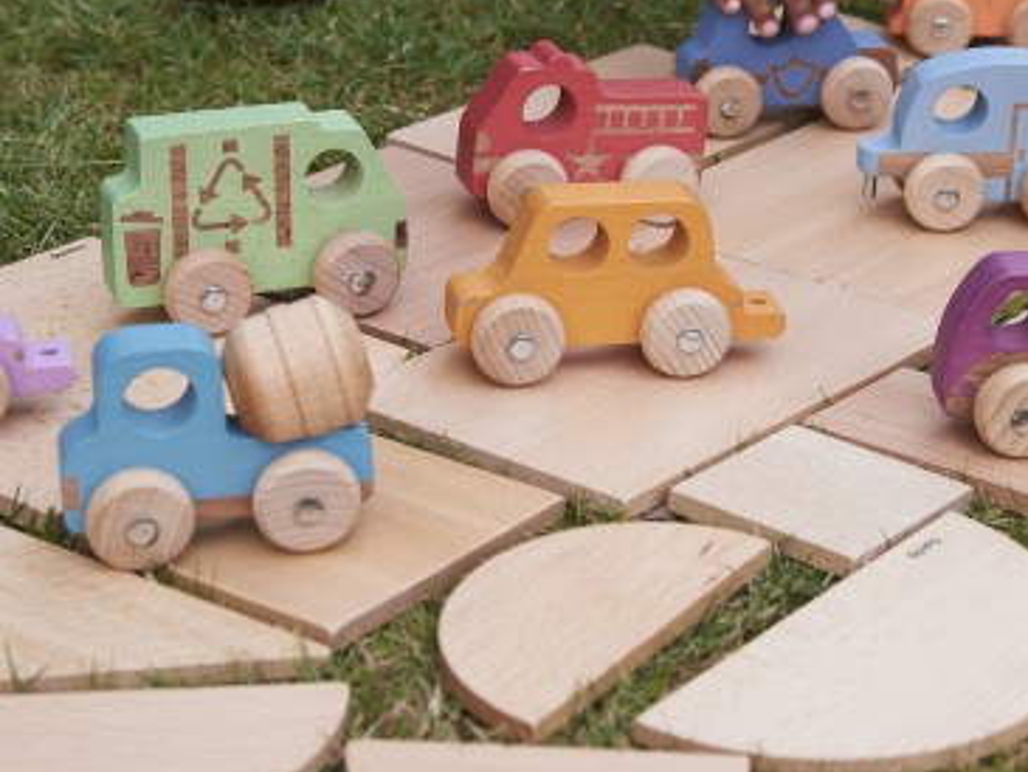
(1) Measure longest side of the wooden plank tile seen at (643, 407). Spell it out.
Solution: Eight inches
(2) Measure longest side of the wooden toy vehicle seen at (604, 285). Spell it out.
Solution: Four inches
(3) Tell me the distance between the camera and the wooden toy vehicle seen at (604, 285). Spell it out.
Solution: Forty-seven inches
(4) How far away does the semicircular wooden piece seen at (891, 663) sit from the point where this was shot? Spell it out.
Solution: Forty-one inches
